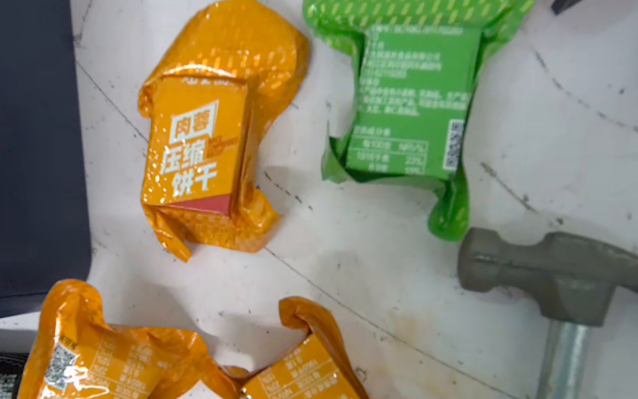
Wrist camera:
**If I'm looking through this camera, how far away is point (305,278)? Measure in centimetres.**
Around 15.5 centimetres.

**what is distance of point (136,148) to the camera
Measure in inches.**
Around 6.6 inches.

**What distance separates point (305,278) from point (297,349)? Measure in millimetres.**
Around 27 millimetres.

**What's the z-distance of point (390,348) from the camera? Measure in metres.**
Around 0.150 metres.

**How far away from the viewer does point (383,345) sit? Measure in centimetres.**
Around 15.0 centimetres.

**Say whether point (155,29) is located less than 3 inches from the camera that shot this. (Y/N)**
N.

